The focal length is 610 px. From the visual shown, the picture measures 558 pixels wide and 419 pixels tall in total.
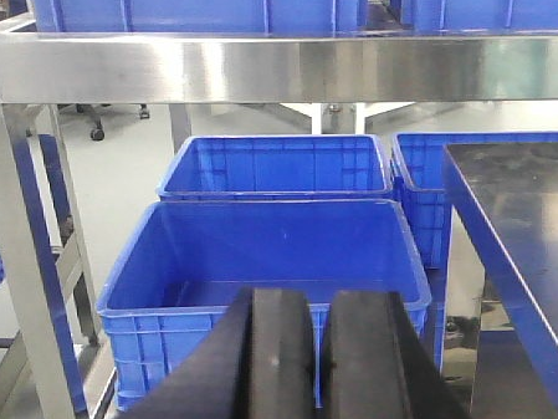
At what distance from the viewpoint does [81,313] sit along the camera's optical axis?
140.9 centimetres

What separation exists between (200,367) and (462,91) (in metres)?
0.507

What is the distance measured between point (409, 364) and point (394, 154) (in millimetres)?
1146

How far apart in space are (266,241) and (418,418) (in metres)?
0.962

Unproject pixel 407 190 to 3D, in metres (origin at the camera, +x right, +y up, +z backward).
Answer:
(0.220, 0.032, -1.057)

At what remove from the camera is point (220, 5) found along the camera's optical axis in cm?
57.6

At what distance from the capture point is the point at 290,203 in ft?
3.329

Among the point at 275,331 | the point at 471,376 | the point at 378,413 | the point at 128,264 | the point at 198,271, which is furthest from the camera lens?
the point at 198,271

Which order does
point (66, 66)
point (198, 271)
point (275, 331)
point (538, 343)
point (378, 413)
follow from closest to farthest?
point (378, 413) < point (275, 331) < point (538, 343) < point (66, 66) < point (198, 271)

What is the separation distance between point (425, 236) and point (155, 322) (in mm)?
513

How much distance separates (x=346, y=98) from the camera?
55.5 cm

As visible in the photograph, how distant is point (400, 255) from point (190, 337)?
331 millimetres

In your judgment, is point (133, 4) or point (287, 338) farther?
point (133, 4)

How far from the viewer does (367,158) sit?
1.319 meters

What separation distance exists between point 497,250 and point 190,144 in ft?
3.063

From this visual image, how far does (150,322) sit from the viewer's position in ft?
2.472

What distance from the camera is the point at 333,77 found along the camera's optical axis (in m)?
0.547

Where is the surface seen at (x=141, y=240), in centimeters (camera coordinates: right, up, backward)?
(-20.1, -4.5, -91.5)

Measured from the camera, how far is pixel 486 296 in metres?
0.626

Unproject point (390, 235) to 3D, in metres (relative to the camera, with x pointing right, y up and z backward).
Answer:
(0.181, -0.042, -0.995)

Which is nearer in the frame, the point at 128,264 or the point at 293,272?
the point at 128,264

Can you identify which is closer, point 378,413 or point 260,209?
point 378,413

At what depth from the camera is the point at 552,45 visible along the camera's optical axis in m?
0.530
